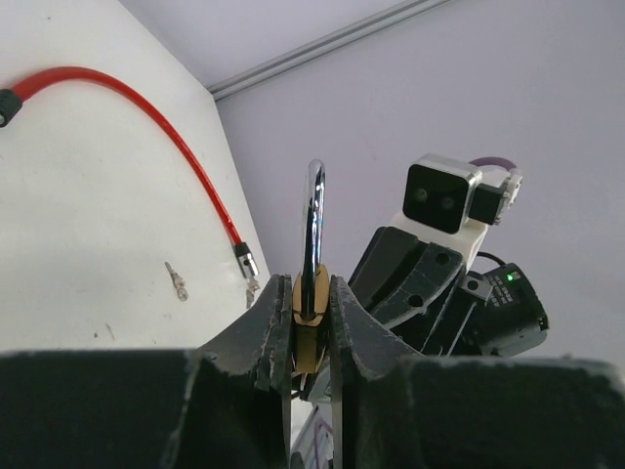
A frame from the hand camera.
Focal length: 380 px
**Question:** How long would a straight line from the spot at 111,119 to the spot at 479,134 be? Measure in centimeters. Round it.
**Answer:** I get 67 centimeters.

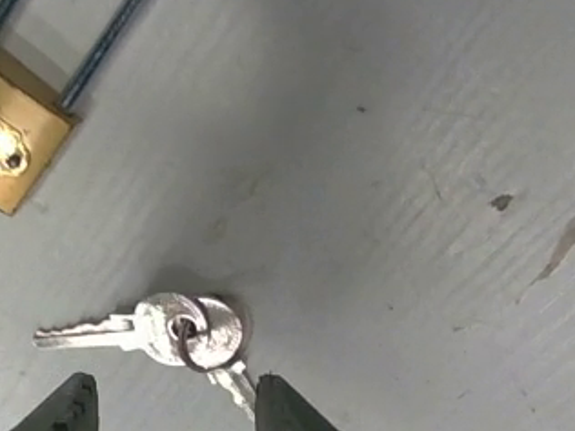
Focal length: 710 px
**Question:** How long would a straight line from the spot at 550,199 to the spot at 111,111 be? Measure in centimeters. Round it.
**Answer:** I get 9 centimeters.

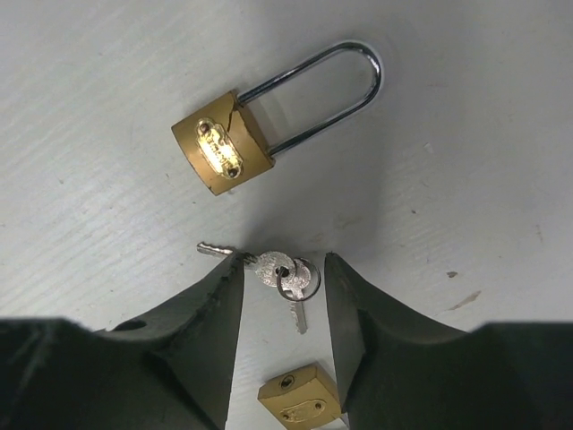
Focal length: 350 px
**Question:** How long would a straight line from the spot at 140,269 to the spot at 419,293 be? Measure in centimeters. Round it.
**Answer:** I get 13 centimeters.

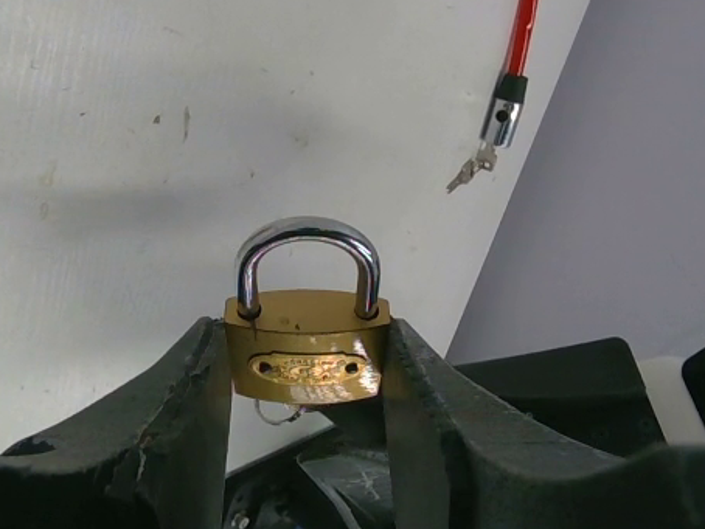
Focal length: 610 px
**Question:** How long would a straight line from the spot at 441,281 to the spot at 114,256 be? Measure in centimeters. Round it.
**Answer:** I get 40 centimeters.

